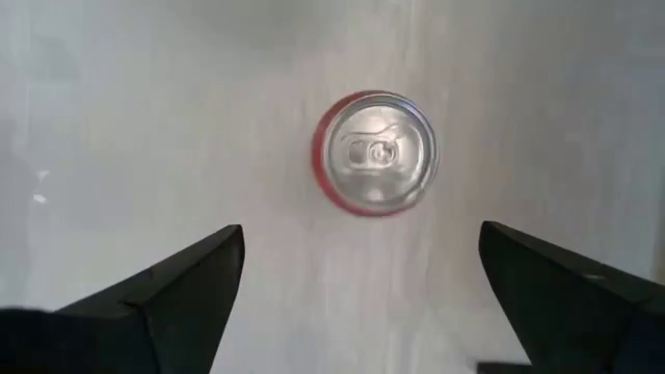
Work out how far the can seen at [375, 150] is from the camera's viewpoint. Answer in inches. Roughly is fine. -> 11 in.
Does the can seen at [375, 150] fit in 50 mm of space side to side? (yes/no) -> No.
